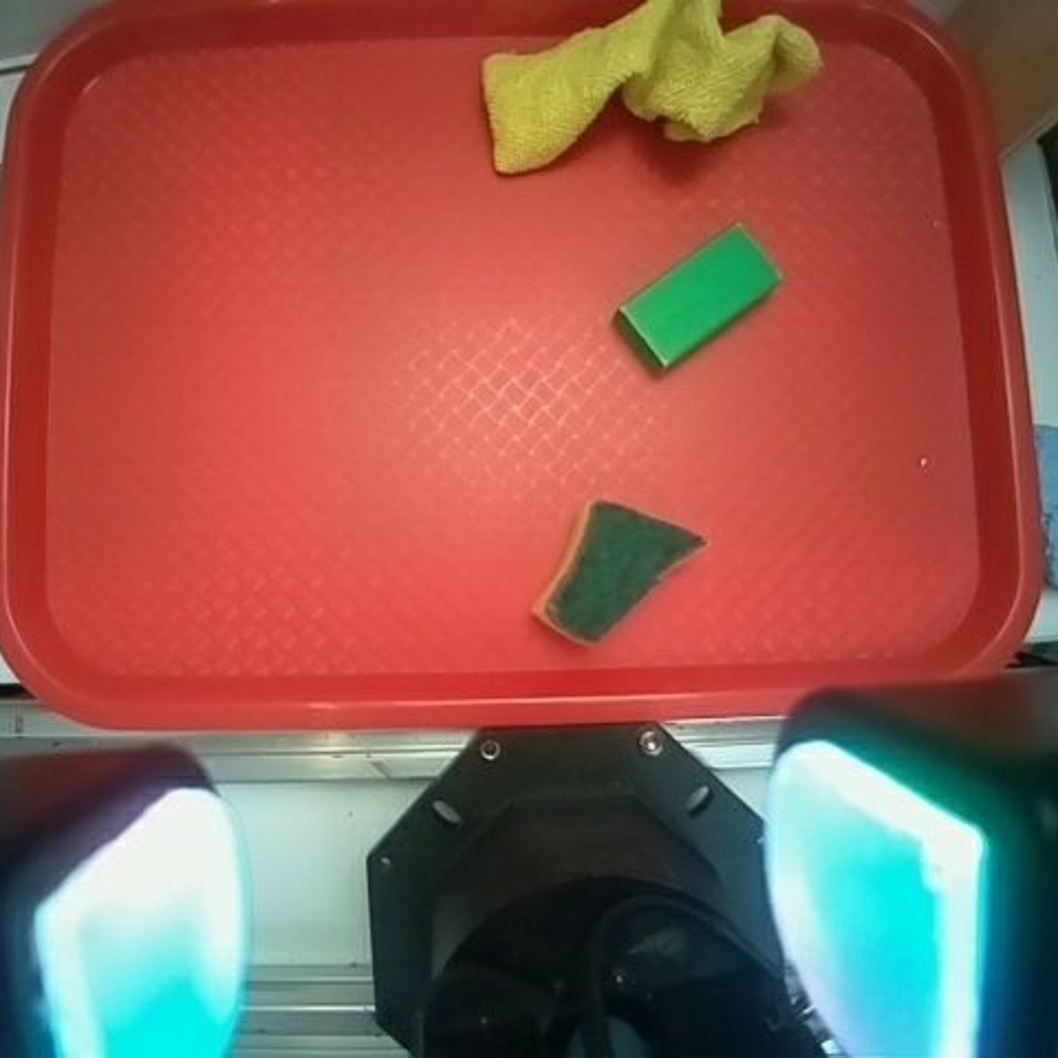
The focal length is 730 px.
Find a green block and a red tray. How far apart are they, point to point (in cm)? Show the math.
Green block: pixel (697, 296), depth ≈ 28.4 cm
Red tray: pixel (241, 441), depth ≈ 29.3 cm
Gap in the image plane ≈ 19.1 cm
Depth gap = 29.3 - 28.4 = 0.9 cm
Distance = √(gap in the image plane² + depth gap²) = √(19.1² + 0.9²) = 19.1 cm
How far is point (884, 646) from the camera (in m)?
0.294
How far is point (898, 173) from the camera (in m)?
0.307
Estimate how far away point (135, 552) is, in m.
0.289
